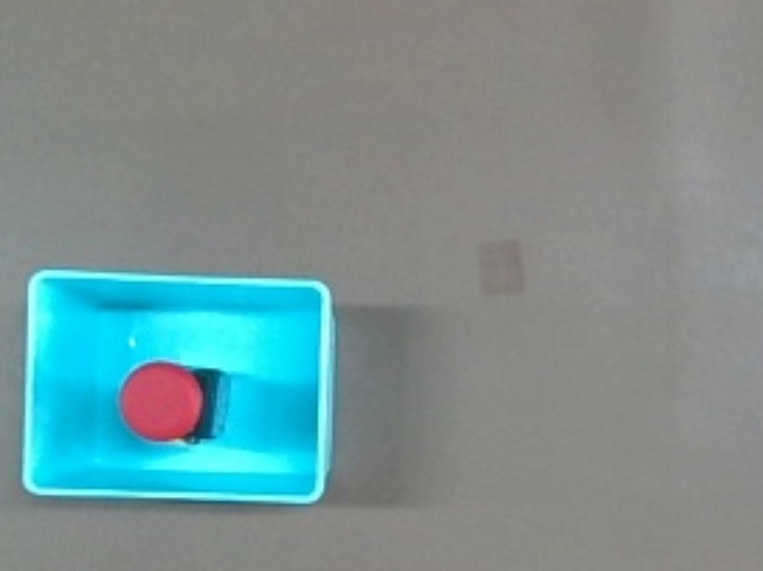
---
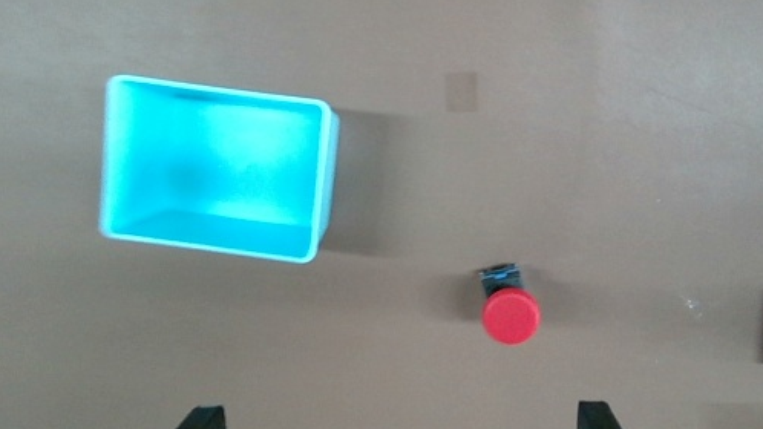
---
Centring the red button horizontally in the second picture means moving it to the left.
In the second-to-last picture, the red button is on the left.
